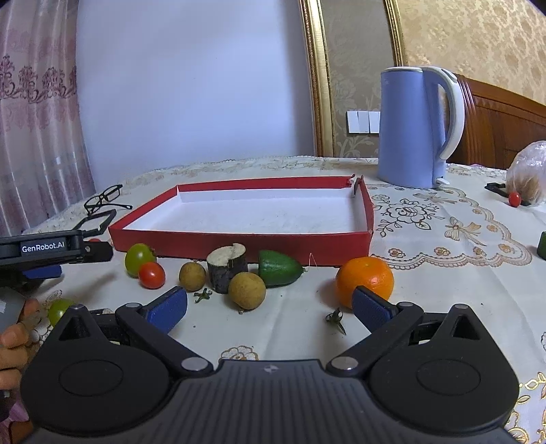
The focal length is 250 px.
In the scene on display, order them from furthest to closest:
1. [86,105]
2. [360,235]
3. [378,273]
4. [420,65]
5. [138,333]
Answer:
[86,105]
[420,65]
[360,235]
[378,273]
[138,333]

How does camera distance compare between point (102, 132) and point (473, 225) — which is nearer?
point (473, 225)

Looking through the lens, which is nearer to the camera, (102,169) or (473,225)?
(473,225)

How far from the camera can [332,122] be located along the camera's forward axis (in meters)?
0.909

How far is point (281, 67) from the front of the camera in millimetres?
915

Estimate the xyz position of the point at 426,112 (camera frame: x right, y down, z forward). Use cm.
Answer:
(27.8, -20.5, 36.0)

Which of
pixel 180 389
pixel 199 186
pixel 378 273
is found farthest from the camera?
pixel 199 186

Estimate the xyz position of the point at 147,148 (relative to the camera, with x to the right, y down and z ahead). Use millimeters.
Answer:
(-597, -387, 1096)

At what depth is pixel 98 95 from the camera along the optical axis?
3.235 feet

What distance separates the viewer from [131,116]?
1.034m

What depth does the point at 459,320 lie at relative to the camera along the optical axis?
69mm

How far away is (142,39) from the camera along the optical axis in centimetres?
86.7

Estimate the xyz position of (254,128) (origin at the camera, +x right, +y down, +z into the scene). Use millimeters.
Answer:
(-69, -421, 1034)

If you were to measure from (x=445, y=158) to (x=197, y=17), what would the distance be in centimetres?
113.7

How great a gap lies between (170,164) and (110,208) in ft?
2.234

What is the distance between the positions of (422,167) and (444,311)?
1.097 ft

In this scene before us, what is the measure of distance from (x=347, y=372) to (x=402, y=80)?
48.0 centimetres

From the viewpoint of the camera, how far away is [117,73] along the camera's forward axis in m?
0.939

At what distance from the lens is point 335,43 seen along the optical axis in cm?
77.8

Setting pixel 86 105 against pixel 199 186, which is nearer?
pixel 199 186

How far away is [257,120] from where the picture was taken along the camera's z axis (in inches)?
40.08

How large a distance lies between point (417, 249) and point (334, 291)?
0.112m

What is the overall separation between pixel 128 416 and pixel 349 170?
59.2cm
